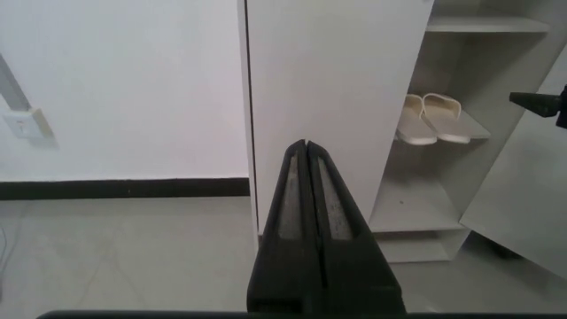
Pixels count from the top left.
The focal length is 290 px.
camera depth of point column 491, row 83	0.47 m.
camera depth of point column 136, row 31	0.51 m.
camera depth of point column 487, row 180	0.48 m.
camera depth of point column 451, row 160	0.59 m.
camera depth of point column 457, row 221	0.56 m.
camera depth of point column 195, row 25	0.51 m.
